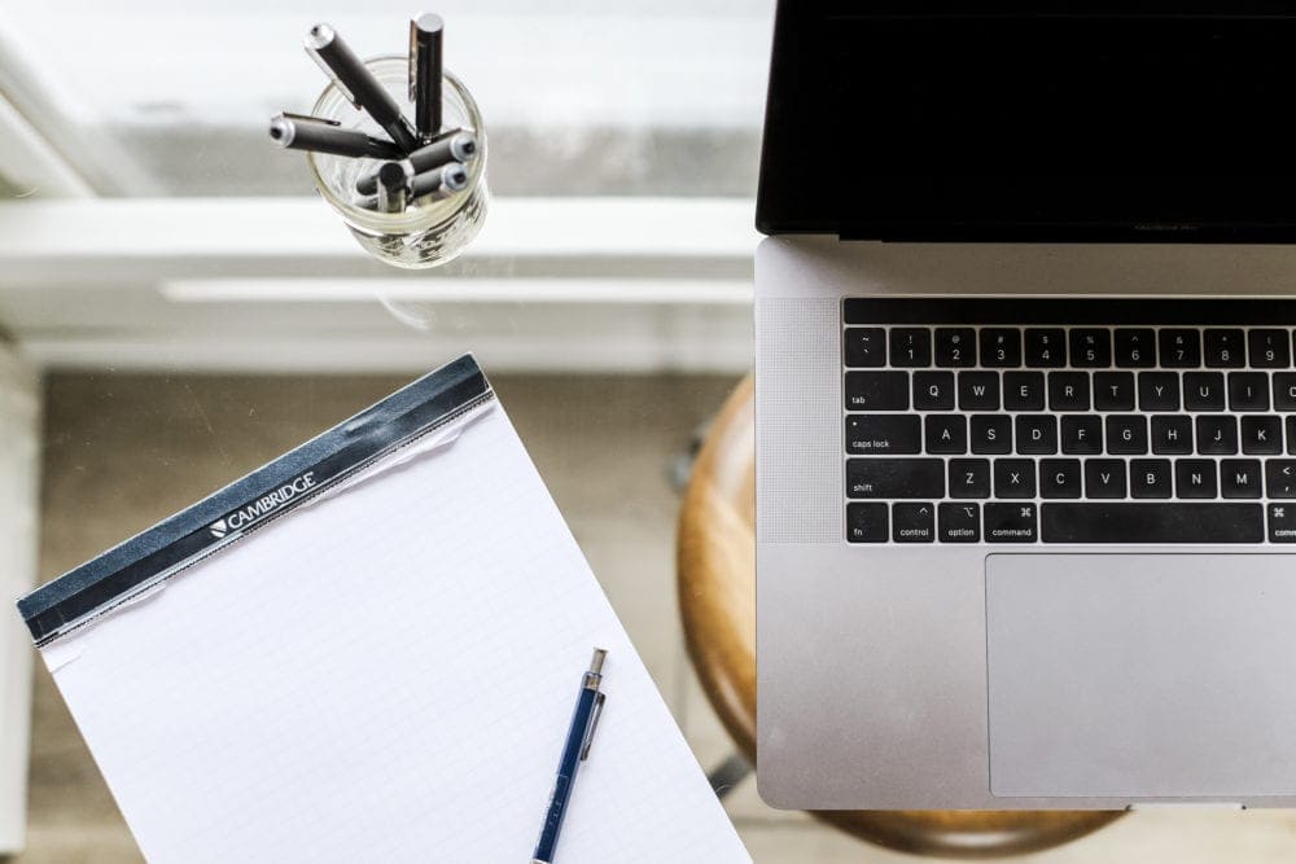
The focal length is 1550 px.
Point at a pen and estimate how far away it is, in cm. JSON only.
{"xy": [328, 137], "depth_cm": 59.0}
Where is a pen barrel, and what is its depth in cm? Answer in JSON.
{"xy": [362, 86], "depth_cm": 59.2}
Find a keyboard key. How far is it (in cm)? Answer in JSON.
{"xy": [1151, 522], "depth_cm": 63.4}
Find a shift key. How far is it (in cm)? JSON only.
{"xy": [896, 478], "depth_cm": 63.5}
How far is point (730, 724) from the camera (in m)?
0.671
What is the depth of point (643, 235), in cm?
70.5
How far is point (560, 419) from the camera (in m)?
0.693
